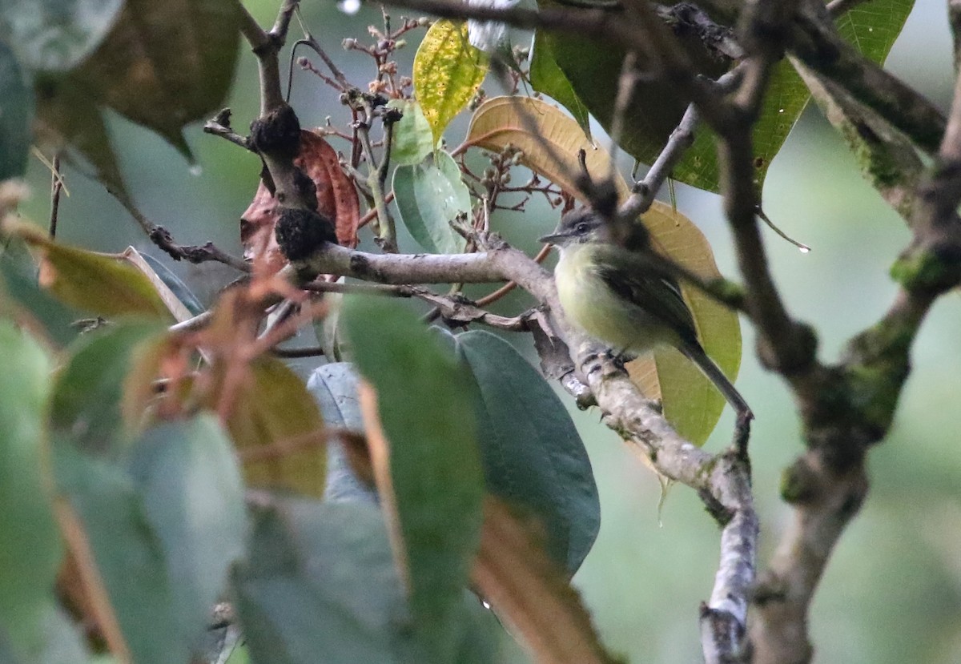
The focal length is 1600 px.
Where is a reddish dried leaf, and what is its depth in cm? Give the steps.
Position in the image: (327, 205)
Endpoints: (244, 256), (342, 169)
Size in the image = sqrt((342 - 244)^2 + (256 - 169)^2) = 131 px
Actual size ≈ 5.2 cm
Distance from the camera = focal length * actual size / size in the image = 1600 * 5.2 / 131 = 63.5 cm
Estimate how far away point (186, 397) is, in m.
0.42
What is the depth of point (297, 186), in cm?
58.9
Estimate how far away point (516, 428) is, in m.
0.52
